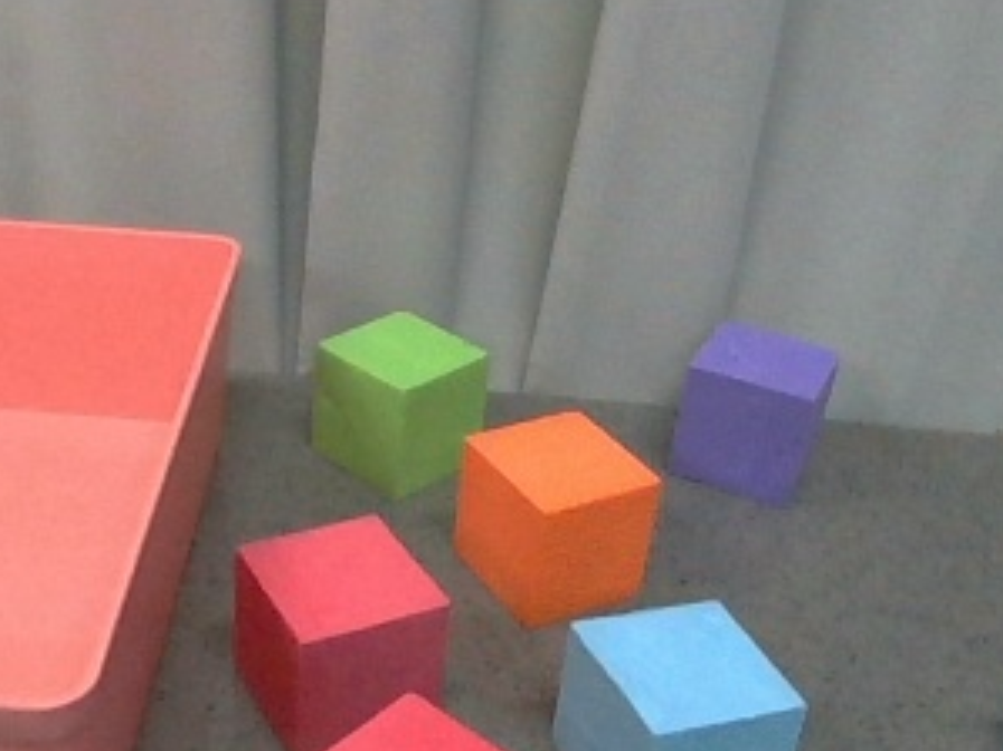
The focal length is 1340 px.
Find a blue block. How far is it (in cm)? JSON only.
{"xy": [675, 722], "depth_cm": 43.1}
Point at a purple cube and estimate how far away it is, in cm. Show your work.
Location: (759, 380)
Opposite edges: (729, 489), (773, 334)
Size in pixels = √((773 - 729)² + (489 - 334)²) = 161 px
Real size ≈ 7.9 cm
Depth = focal length · real size / size in pixels = 1340 · 7.9 / 161 = 65.8 cm
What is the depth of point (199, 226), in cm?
70.4
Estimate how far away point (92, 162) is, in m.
0.694
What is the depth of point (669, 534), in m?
0.628
